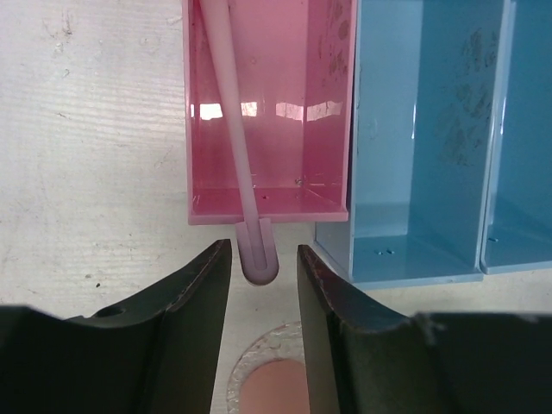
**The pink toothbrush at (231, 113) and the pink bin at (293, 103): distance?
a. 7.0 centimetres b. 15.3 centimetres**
a.

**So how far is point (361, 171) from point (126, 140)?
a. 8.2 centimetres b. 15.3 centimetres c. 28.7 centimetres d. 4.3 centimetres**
b.

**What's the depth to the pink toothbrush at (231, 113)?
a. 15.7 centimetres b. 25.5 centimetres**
a.

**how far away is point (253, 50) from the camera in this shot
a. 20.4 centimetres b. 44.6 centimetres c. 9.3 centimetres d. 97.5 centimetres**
a.

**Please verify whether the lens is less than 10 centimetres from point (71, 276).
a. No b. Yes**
a.

